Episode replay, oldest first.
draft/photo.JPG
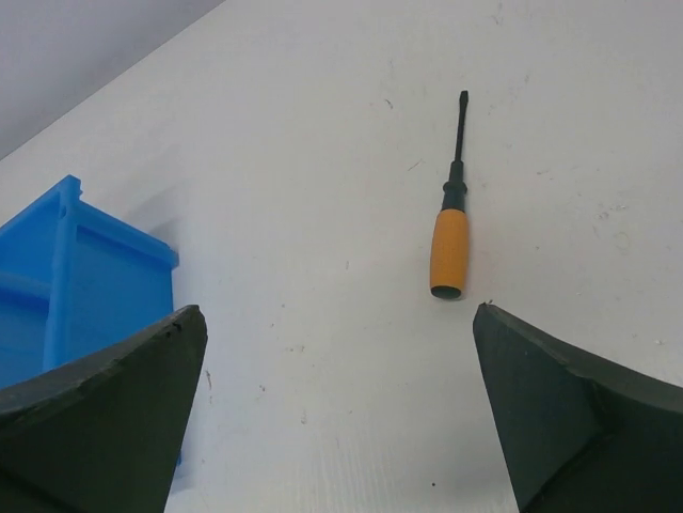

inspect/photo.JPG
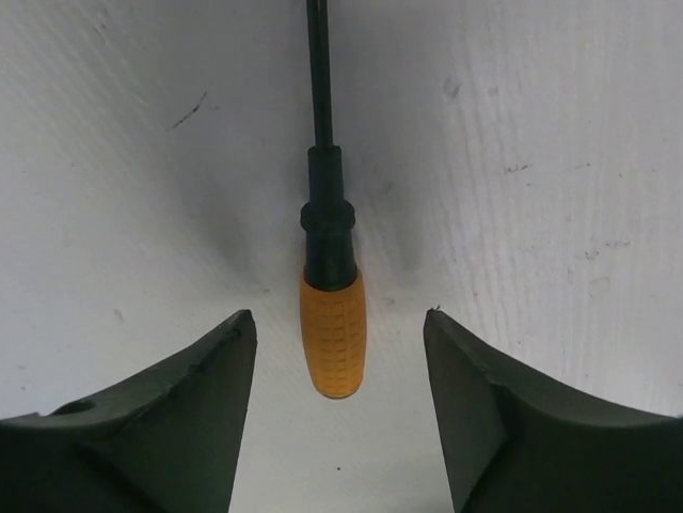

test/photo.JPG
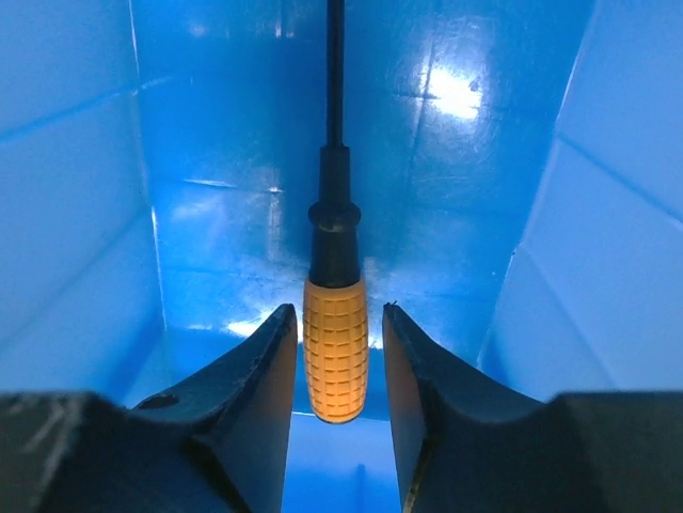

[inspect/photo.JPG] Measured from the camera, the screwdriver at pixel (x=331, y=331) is 5.9 in away.
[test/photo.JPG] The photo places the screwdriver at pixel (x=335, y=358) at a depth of 6.2 in.
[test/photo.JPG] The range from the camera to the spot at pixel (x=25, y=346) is 4.1 in.
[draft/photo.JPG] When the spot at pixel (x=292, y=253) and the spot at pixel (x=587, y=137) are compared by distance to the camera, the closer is the spot at pixel (x=587, y=137).
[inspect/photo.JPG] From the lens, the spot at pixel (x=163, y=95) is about 4.6 in away.
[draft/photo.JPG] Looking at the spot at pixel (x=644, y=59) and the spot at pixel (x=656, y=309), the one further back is the spot at pixel (x=644, y=59).
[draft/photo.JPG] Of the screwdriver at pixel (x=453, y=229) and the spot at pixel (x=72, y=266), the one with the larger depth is the spot at pixel (x=72, y=266).
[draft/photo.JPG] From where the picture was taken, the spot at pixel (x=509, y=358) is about 4.7 in away.
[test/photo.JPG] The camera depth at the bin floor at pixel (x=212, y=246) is 6.5 in.
